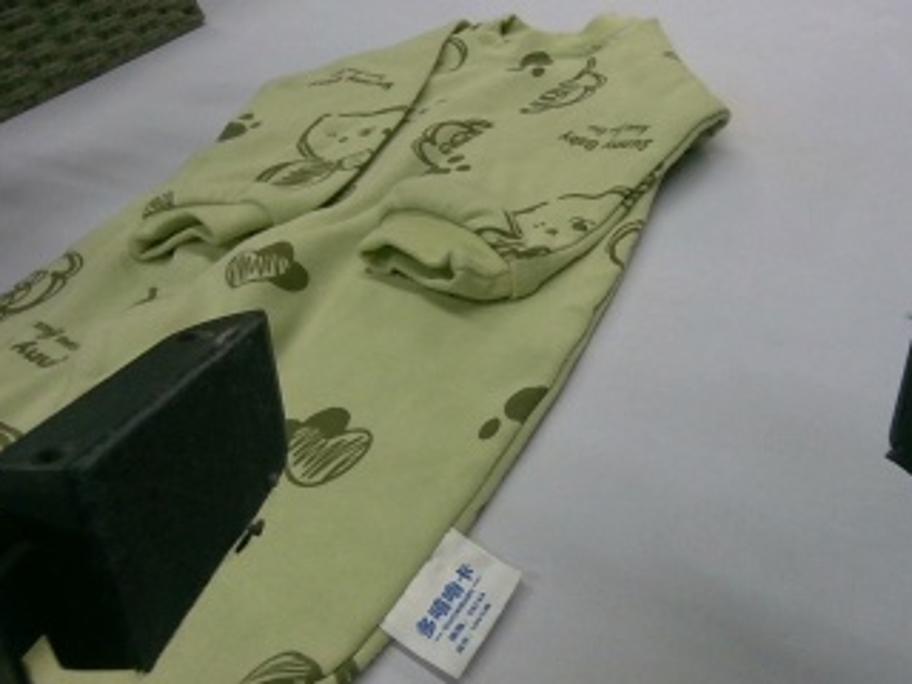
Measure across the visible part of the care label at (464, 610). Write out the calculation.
Actual size ≈ 2.0 cm
Edge pixels: (417, 579), (491, 628)
Size in the image = √((491 - 417)² + (628 - 579)²) = 89 px
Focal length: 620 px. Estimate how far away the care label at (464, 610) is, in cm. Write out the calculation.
Depth = focal length · actual size / size in the image = 620 · 2.0 / 89 = 13.9 cm
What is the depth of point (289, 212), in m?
0.245
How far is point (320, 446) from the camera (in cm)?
17.1
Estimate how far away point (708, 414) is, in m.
0.161
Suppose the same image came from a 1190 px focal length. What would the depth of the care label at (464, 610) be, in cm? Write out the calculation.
Depth = focal length · actual size / size in the image = 1190 · 2.0 / 89 = 26.7 cm
